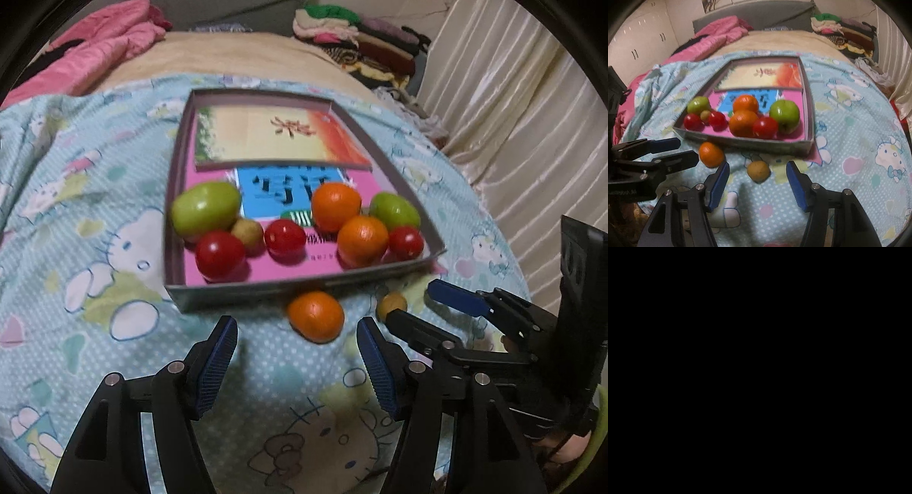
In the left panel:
Q: What's the z-distance of the orange at [315, 315] from the camera?
A: 13.8 cm.
Q: how wide is the orange at [315, 315], more than 2 cm?
A: Yes.
Q: Could you estimate how far the shallow grey tray at [265, 290] is from the camera?
A: 13.4 cm.
